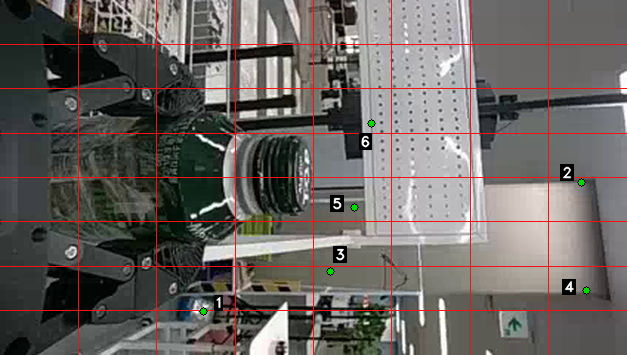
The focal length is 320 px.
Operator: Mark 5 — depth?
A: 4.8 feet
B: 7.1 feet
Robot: B: 7.1 feet
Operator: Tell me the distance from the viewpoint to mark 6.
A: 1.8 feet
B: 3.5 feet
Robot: A: 1.8 feet
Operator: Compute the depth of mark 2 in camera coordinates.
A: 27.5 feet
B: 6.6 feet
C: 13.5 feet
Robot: B: 6.6 feet
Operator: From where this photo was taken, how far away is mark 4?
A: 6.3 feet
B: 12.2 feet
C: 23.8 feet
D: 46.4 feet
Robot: A: 6.3 feet
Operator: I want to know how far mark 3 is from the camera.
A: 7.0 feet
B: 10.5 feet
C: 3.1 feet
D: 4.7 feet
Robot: A: 7.0 feet
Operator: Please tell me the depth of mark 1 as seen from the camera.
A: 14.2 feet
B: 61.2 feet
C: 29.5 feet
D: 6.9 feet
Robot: D: 6.9 feet
